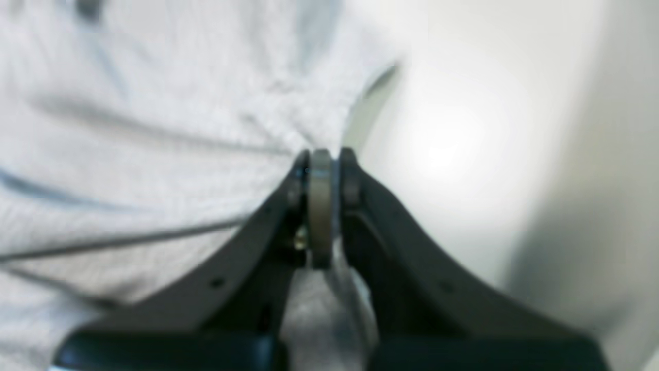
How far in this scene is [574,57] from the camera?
0.177m

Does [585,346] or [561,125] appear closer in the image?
[585,346]

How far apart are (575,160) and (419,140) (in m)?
0.099

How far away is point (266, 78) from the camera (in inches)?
5.67

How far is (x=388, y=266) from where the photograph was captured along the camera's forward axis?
70mm

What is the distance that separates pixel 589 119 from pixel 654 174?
5.6cm

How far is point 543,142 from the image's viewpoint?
173 mm

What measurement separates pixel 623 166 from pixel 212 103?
247 millimetres

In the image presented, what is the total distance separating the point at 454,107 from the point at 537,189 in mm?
70

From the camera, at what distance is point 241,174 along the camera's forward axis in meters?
0.140

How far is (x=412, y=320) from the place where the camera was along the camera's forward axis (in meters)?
0.061

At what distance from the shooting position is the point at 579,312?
0.546 feet

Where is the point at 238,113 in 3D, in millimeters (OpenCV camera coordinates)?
(-46, -36, 141)

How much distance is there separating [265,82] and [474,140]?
0.126 m

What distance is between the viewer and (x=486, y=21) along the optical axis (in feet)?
0.568

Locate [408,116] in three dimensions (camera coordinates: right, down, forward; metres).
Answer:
(0.047, -0.042, 0.169)

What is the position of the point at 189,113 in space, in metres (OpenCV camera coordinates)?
(-0.070, -0.036, 0.141)

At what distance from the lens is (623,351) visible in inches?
6.59

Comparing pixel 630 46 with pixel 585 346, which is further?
pixel 630 46

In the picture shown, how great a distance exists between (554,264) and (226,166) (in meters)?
0.196
